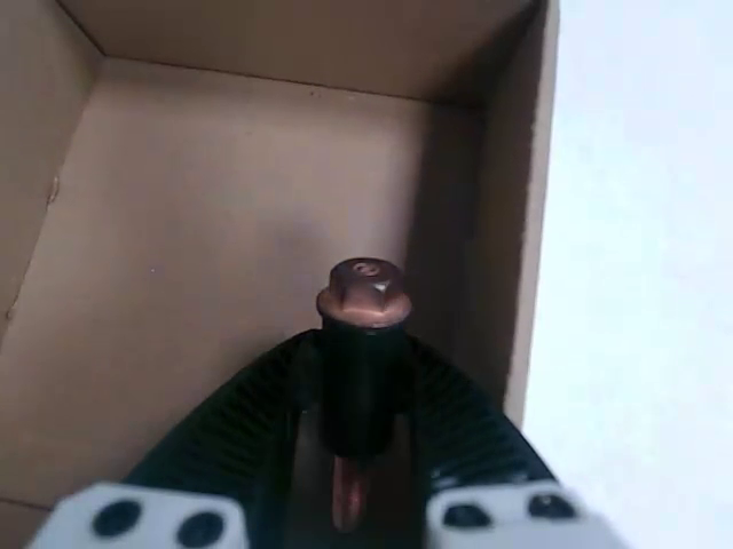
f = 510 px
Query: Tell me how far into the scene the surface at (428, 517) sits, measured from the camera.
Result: 3.1 in.
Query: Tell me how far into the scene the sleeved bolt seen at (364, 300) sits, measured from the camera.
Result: 4.6 in.
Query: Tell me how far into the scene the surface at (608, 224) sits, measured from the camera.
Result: 7.3 in.
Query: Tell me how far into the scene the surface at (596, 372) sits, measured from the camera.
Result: 6.8 in.
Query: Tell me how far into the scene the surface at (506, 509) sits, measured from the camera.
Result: 3.1 in.
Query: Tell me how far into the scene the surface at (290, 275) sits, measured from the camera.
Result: 7.2 in.
